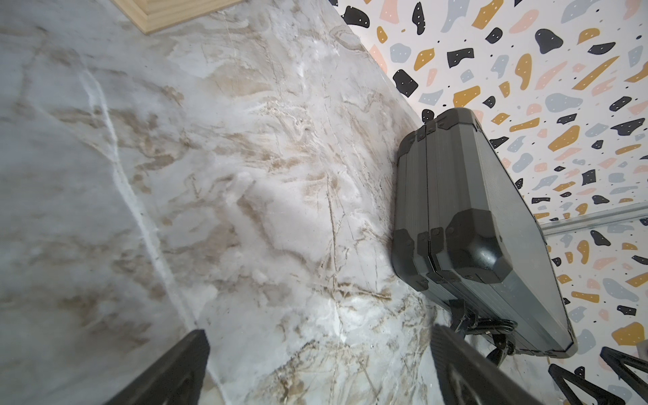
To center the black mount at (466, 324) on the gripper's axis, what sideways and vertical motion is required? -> The sideways and vertical offset from the gripper's axis to the black mount at (466, 324) is 6.4 inches right and 5.2 inches down.
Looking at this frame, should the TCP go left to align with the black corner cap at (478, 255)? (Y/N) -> N.
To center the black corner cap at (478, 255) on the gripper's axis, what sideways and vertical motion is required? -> Move the gripper 5.2 inches right and 1.1 inches down.
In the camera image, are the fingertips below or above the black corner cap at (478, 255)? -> In the camera image, the fingertips are below the black corner cap at (478, 255).
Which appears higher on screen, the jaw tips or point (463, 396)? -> The jaw tips are higher in the image.
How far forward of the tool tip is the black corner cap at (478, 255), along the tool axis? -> Close to 3.6 inches.
